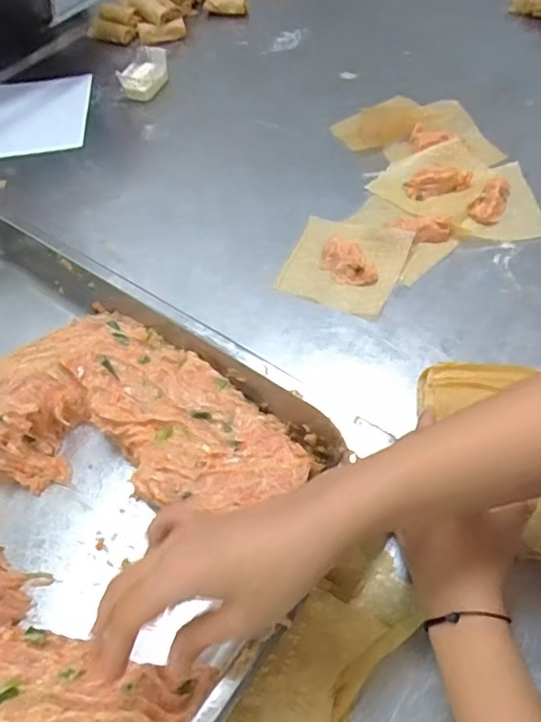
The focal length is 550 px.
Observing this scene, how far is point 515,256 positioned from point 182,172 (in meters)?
0.403

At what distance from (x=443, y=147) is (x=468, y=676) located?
546mm

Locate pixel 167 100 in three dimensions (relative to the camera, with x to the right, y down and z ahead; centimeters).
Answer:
(-14.3, -36.1, 76.1)

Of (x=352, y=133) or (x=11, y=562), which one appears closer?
(x=11, y=562)

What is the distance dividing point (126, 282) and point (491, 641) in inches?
15.31

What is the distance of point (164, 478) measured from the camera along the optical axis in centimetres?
42.0

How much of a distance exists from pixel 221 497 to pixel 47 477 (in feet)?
0.513

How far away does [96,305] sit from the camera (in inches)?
20.71

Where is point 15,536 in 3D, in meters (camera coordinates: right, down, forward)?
(-0.199, 0.137, 0.428)

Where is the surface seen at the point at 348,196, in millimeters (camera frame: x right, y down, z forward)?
(91, -191, 639)

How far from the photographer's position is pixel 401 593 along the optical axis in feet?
1.256

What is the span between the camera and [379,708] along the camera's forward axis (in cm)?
35.1

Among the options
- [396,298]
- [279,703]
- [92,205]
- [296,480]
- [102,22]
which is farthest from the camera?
[102,22]

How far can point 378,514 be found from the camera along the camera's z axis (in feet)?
0.892

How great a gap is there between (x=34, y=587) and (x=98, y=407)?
14.1 centimetres

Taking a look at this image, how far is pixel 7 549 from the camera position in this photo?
1.384 ft

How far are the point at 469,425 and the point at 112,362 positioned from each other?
0.997 ft

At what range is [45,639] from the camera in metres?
0.367

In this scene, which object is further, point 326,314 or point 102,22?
point 102,22

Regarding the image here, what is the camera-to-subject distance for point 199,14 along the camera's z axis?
2.900 ft

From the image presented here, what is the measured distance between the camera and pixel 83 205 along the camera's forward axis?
65.1 cm

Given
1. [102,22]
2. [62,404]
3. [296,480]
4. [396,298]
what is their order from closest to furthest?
1. [296,480]
2. [62,404]
3. [396,298]
4. [102,22]

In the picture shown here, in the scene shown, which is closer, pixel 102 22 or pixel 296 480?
pixel 296 480
